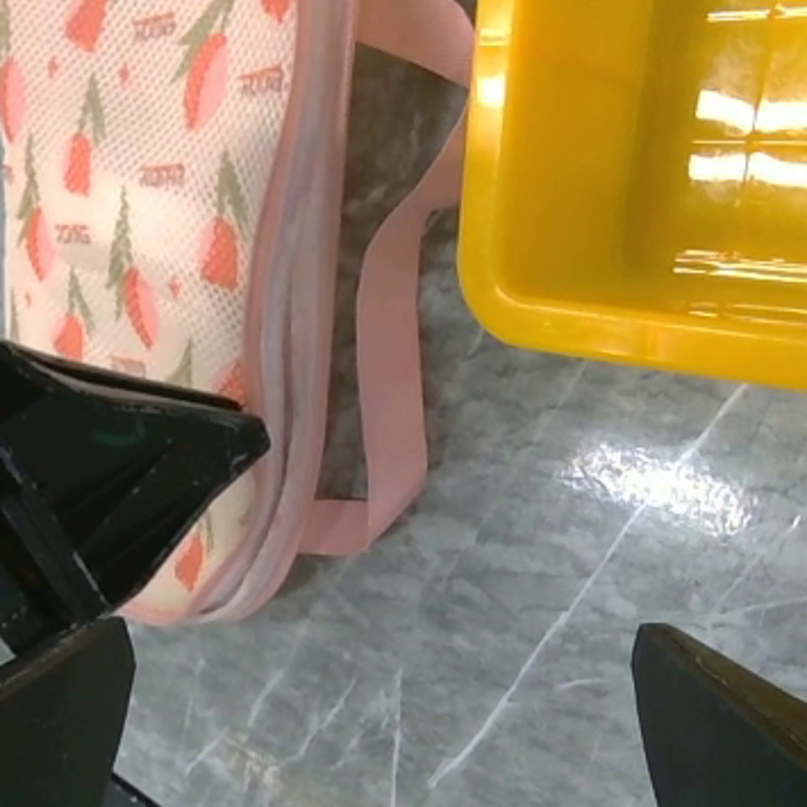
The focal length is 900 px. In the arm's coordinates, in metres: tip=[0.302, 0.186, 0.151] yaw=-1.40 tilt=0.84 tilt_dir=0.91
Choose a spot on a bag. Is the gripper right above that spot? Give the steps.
Bag: at (171, 114)
Going straight down, the gripper lands at: (686, 485)
Offset right in the picture ~ -0.165 m
Offset up in the picture ~ 0.107 m
Picture right, in the arm's axes = (cos(yaw), sin(yaw)) = (cos(-1.40), sin(-1.40)) = (0.170, -0.985)
Picture up, in the arm's axes = (-sin(yaw), cos(yaw)) = (0.985, 0.170)
Move = offset right * picture right + offset up * picture up = -0.165 * (0.170, -0.985) + 0.107 * (0.985, 0.170) = (0.077, 0.181) m
New position = tip + move = (0.302, 0.186) + (0.077, 0.181) = (0.379, 0.367) m
Length of the move = sqrt(0.077**2 + 0.181**2) = 0.197 m
Lined up (within 0.02 m)? 0.197 >= 0.02, so no
